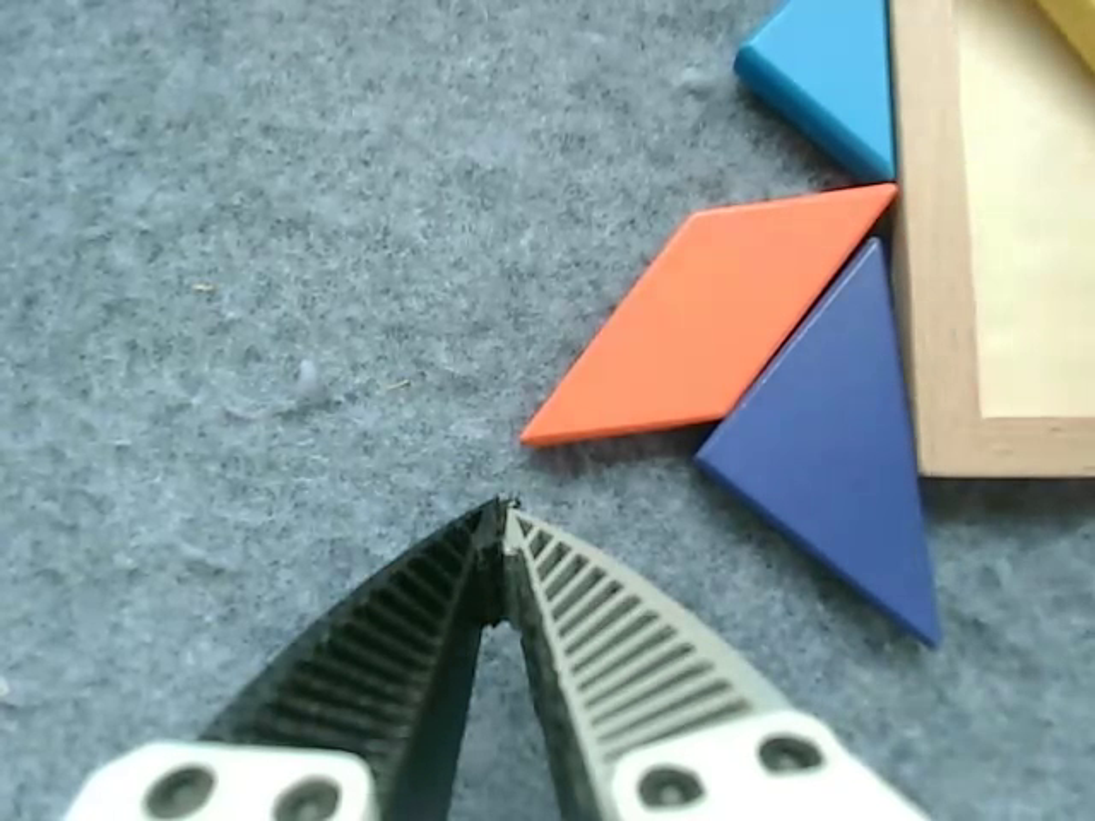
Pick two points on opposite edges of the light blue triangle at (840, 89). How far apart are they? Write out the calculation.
Physical size ≈ 2.2 cm
Edges: (750, 89), (890, 89)
Apparent size = 890 − 750 = 140 px
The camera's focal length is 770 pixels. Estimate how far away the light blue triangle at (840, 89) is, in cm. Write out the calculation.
Distance = focal length × physical size / apparent size = 770 × 2.2 / 140 = 12.1 cm
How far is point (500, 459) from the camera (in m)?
0.137
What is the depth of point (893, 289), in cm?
12.7
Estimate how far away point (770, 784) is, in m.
0.071
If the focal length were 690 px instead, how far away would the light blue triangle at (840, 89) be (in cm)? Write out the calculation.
Distance = focal length × physical size / apparent size = 690 × 2.2 / 140 = 10.8 cm
